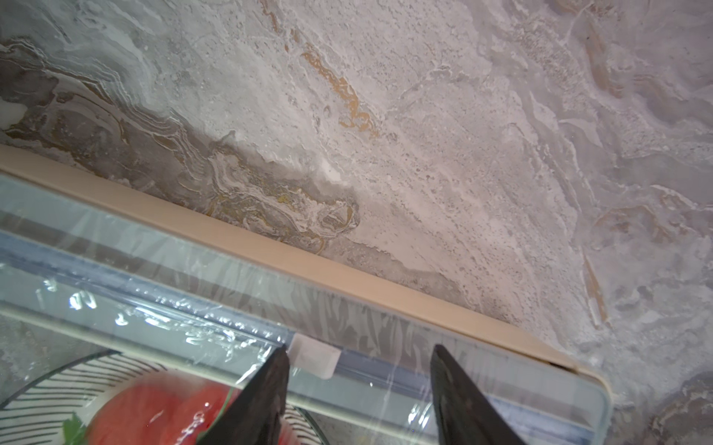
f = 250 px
Question: fingers to the plastic wrap at pixel 192,328 how far
Answer in a sentence.
Answer: The plastic wrap at pixel 192,328 is 0.07 meters away.

